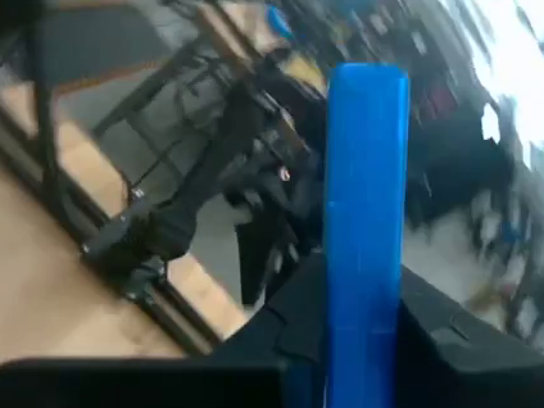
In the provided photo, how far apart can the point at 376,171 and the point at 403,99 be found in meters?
0.014

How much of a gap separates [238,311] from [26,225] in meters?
0.451

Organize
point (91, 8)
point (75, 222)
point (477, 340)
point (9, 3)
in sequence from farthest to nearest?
1. point (91, 8)
2. point (75, 222)
3. point (9, 3)
4. point (477, 340)

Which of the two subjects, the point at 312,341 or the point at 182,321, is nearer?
the point at 312,341

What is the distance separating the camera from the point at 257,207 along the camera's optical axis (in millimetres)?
397

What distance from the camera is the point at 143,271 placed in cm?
73.9

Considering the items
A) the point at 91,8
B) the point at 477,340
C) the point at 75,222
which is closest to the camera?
the point at 477,340

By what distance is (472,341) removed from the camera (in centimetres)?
5.9

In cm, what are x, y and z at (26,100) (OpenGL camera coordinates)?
(-40.8, 17.2, -72.1)

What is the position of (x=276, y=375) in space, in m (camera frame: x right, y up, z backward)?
(0.000, -0.014, -0.035)

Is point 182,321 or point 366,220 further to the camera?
point 182,321

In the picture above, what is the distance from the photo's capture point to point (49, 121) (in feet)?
2.108

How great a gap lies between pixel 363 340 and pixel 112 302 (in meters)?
0.692

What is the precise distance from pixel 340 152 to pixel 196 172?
2.076 ft

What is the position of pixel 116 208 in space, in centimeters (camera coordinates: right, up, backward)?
(-28.7, -0.8, -79.4)

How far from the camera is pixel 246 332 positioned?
65 millimetres

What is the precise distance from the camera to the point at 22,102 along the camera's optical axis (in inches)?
28.32

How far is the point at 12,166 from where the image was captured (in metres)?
0.676

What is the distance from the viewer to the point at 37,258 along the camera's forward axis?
2.089ft

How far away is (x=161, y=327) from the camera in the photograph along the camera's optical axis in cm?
74.8

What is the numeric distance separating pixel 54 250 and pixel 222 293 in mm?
360

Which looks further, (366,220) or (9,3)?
(9,3)

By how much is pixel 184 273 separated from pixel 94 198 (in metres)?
0.223
